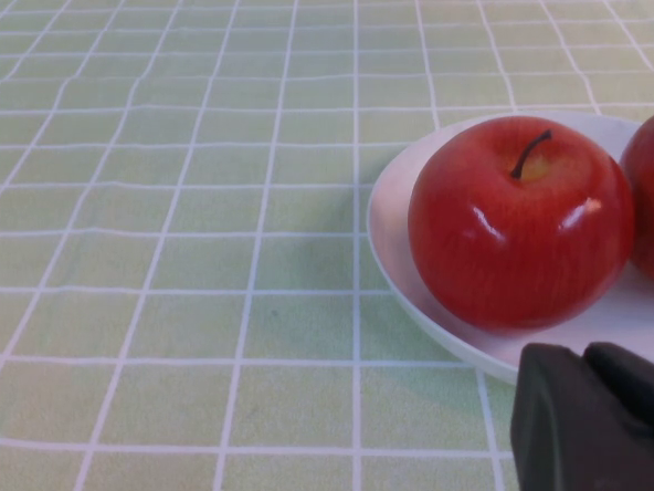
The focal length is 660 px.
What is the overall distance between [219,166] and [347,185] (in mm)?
75

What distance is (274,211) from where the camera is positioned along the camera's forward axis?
0.343 metres

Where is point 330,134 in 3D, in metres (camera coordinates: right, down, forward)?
(0.002, -0.066, 0.397)

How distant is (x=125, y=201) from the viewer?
0.353 meters

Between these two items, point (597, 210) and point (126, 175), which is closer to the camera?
point (597, 210)

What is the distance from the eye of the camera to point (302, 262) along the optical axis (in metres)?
0.313

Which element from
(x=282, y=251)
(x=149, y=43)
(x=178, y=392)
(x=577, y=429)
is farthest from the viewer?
(x=149, y=43)

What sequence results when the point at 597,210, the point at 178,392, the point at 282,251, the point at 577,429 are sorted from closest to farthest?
the point at 577,429, the point at 597,210, the point at 178,392, the point at 282,251

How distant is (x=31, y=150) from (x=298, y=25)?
22.6 cm

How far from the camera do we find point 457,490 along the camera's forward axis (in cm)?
22.6

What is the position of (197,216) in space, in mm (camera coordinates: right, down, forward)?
(-67, -15, 342)

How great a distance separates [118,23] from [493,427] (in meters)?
0.436

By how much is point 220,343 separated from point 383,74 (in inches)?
9.79

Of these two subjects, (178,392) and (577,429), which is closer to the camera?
(577,429)

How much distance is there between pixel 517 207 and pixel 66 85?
0.343m

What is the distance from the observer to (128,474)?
0.768ft

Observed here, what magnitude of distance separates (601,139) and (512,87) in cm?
8.9

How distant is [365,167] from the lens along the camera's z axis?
0.370m

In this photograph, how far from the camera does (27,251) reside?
1.069ft

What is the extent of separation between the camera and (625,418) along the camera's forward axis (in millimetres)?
85

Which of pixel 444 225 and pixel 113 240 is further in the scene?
pixel 113 240

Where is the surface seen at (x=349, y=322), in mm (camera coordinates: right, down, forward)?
(10, 33, 284)

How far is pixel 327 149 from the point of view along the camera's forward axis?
1.263ft
